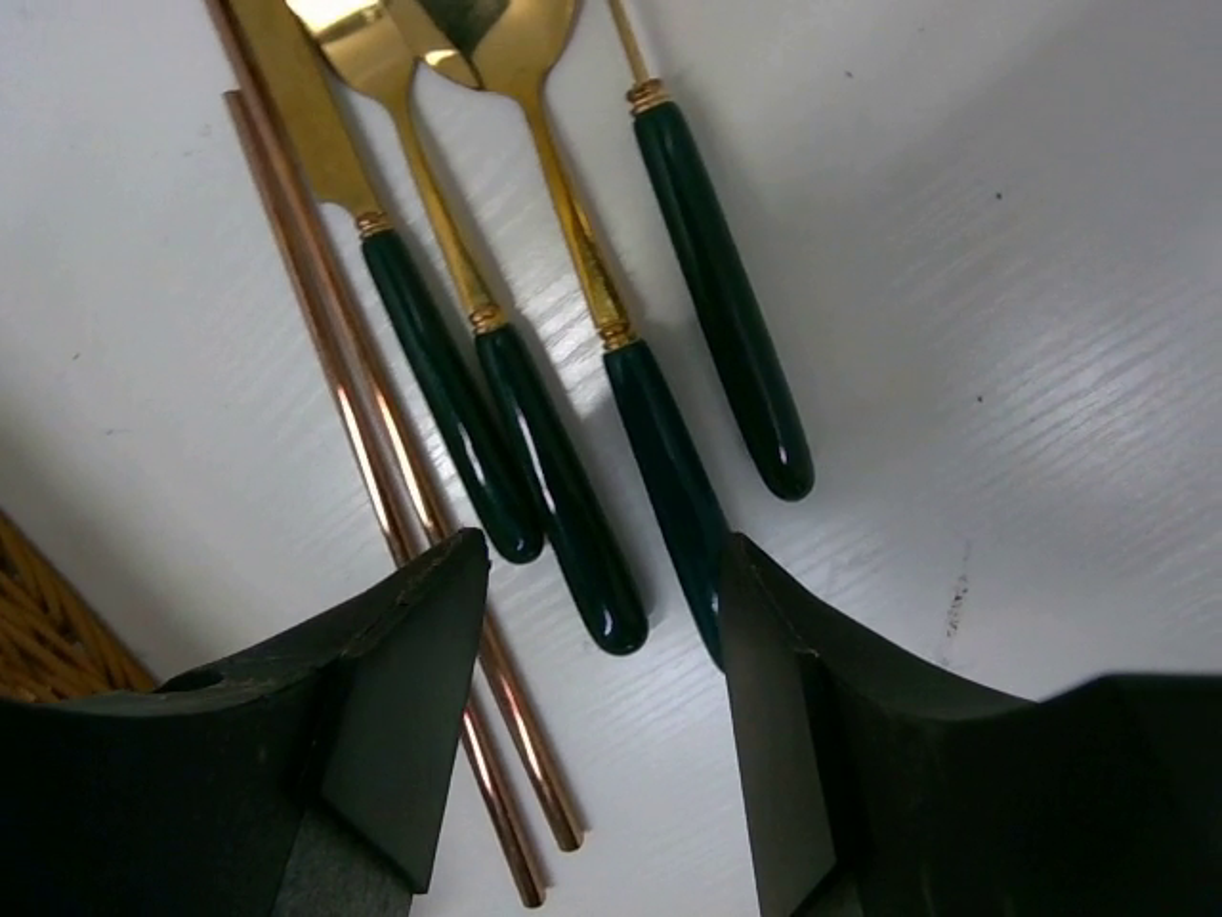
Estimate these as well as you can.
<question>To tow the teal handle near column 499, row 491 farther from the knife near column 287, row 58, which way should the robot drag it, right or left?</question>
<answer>right</answer>
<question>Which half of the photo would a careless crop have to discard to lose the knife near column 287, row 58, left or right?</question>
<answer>left</answer>
